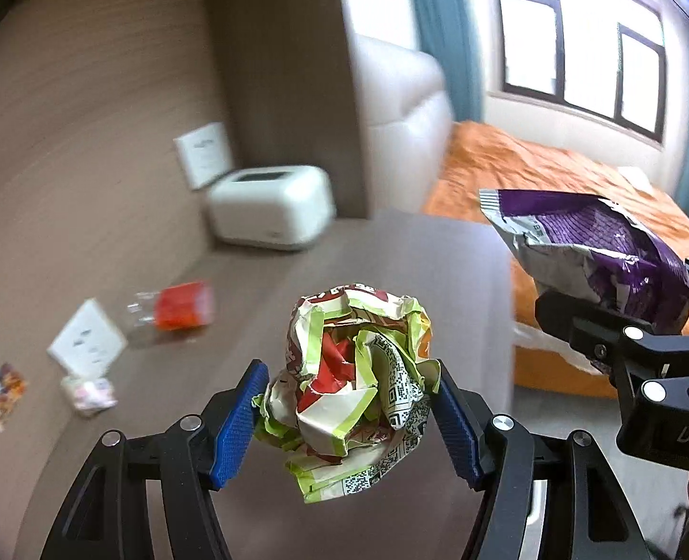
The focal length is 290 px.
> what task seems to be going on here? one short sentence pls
Grippers are picking up crumpled wrappers, apparently to clear litter off a desk.
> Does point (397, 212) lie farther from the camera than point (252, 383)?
Yes
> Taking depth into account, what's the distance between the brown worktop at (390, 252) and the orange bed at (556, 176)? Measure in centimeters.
142.7 centimetres
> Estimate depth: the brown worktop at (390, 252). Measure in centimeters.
37.6 centimetres
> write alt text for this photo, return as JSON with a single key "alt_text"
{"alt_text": "A black gripper with blue pads holds a crumpled wrapper over a brown surface, with a second gripper holding a purple wrapper at right and an orange-covered bed behind."}
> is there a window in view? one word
Yes
